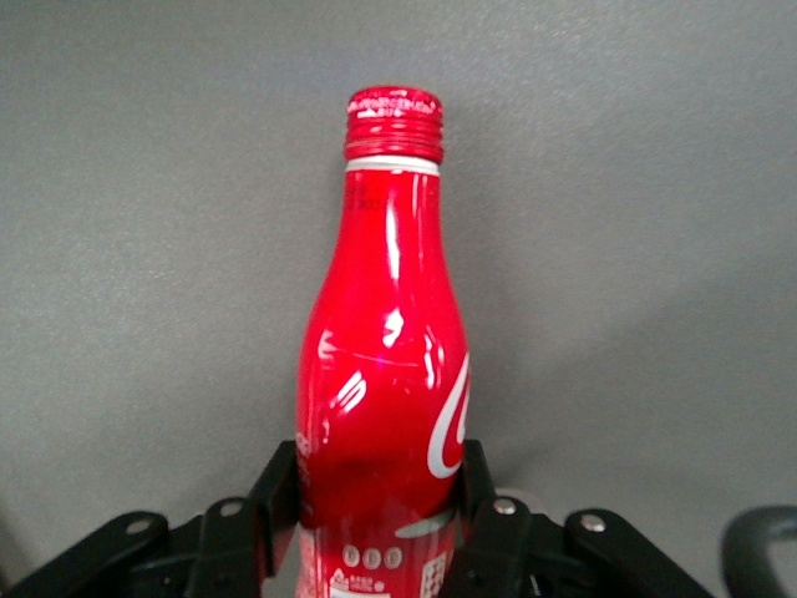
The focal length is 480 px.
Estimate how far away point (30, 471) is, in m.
0.18
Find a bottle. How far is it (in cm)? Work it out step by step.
Location: (382, 391)
Endpoints: (304, 341), (465, 341)
Span in pixels = 465 - 304 = 161 px
Physical span ~ 4.2 cm
Distance = focal length * physical span / span in pixels = 480 * 4.2 / 161 = 12.5 cm
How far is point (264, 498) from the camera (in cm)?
11.4
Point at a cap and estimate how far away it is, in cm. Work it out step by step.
Location: (394, 118)
Endpoints: (347, 121), (441, 125)
Span in pixels = sqrt((441 - 347)**2 + (125 - 121)**2) = 94 px
Physical span ~ 2.4 cm
Distance = focal length * physical span / span in pixels = 480 * 2.4 / 94 = 12.3 cm
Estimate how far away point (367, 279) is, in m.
0.12
